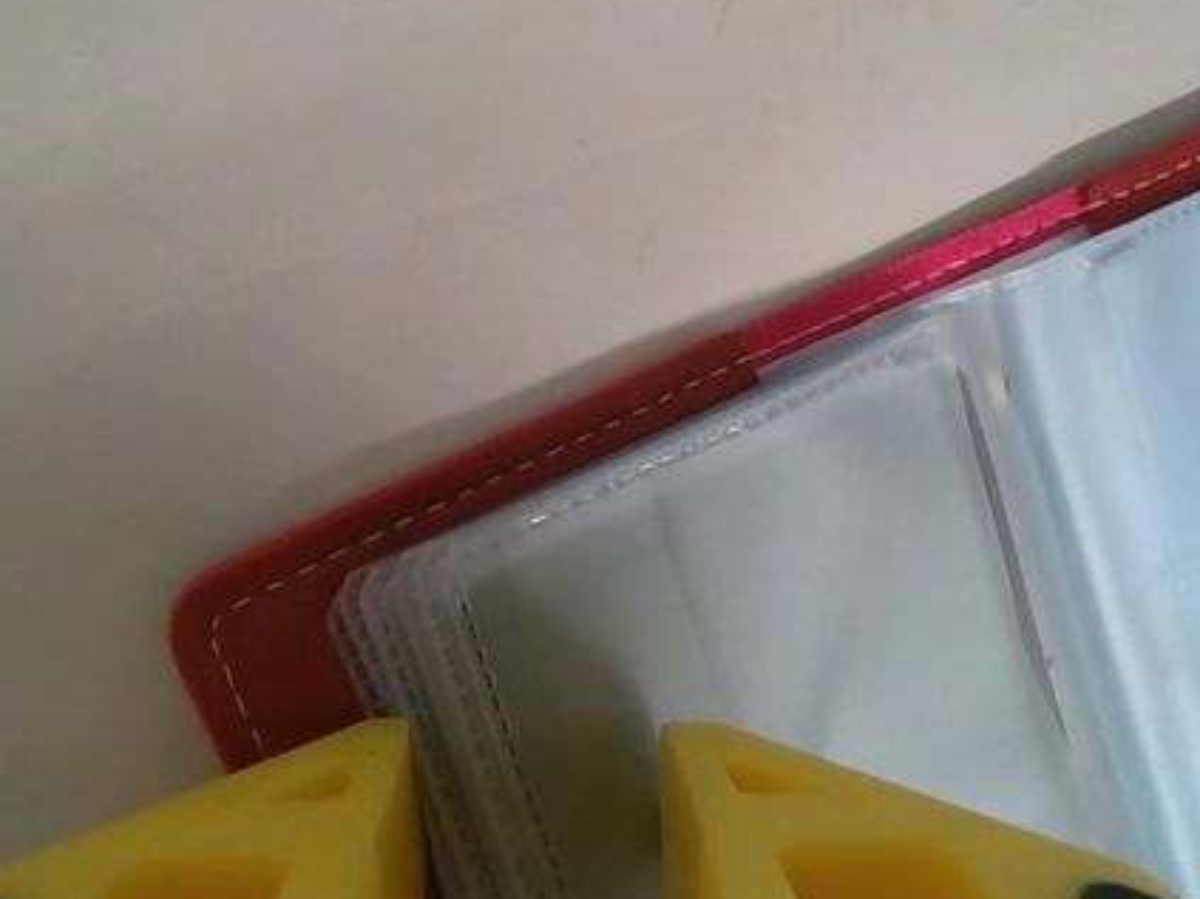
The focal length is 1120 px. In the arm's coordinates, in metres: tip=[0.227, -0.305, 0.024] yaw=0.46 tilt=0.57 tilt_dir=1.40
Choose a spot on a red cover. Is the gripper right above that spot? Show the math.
Red cover: pixel (248, 628)
Going straight down, the gripper lands at: (520, 758)
Offset right in the image ≈ -0.023 m
Offset up in the image ≈ 0.012 m
Image right, in the arm's axes = (cos(yaw), sin(yaw)) = (cos(0.46), sin(0.46)) = (0.896, 0.444)
Image up, in the arm's axes = (-sin(yaw), cos(yaw)) = (-0.444, 0.896)
Move = offset right · image right + offset up · image up = -0.023 · (0.896, 0.444) + 0.012 · (-0.444, 0.896) = (-0.026, 0.001) m
Goal = tip + move = (0.227, -0.305) + (-0.026, 0.001) = (0.201, -0.304) m
Distance to move = √((-0.026)² + 0.001²) = 0.026 m
Lined up (within 0.02 m)? 0.026 ≥ 0.02, so no
